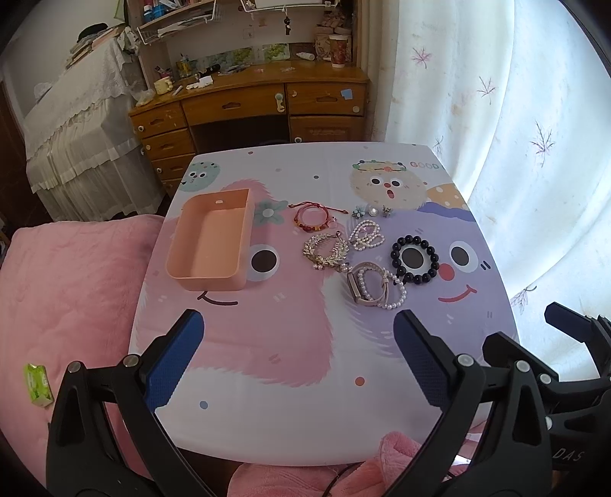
[request] Tell me if the surface at (333, 361) is farther away than the surface at (417, 92).
1) Yes
2) No
[reply] 2) No
[request] Tell me if the surface at (387, 70) is farther away than the surface at (331, 311).
1) No
2) Yes
[reply] 2) Yes
[request] Tell me if the surface at (367, 283) is farther away than the surface at (318, 121).
1) No
2) Yes
[reply] 1) No
[request] Say the depth of the surface at (176, 92).
1) 86.8cm
2) 161.2cm
[reply] 1) 86.8cm
[request] Measure how far the surface at (176, 92) and the surface at (387, 70) are from each other.
1) 20.8cm
2) 44.6cm
3) 95.7cm
[reply] 3) 95.7cm
